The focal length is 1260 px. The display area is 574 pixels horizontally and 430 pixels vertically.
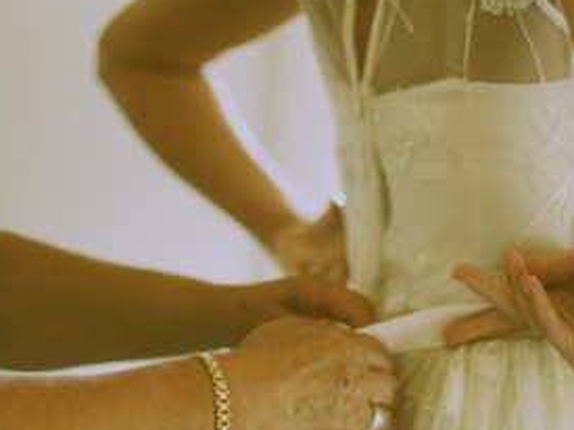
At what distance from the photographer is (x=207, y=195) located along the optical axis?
4.01ft

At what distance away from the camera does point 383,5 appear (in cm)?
90

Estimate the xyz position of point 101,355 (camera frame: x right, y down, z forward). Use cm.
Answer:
(-17, 13, 114)

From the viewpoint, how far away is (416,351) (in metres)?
0.95

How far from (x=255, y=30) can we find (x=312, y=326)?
1.31ft

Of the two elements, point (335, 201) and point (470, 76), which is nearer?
point (470, 76)

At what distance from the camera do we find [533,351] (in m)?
0.92

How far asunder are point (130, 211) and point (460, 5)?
0.74 m

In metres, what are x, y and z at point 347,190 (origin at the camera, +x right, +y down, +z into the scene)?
(0.05, -0.02, 1.02)

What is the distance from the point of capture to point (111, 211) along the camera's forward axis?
1.51 m

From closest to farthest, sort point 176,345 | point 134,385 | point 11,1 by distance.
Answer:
point 134,385 → point 176,345 → point 11,1

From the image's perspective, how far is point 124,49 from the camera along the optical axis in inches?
46.9

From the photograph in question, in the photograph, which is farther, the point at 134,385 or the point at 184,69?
the point at 184,69

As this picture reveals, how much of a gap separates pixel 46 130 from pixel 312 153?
0.31 meters

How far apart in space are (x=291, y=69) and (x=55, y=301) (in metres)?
0.48

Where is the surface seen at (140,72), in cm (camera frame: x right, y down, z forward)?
(-14, -13, 121)

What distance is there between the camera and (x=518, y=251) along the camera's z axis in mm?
899

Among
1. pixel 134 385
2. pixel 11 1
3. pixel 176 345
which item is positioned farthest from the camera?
pixel 11 1

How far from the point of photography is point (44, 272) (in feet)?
3.71

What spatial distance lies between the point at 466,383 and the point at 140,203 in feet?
2.24

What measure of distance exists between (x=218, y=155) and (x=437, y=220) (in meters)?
0.34

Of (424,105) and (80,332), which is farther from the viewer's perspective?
(80,332)

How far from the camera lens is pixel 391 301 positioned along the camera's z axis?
980 millimetres
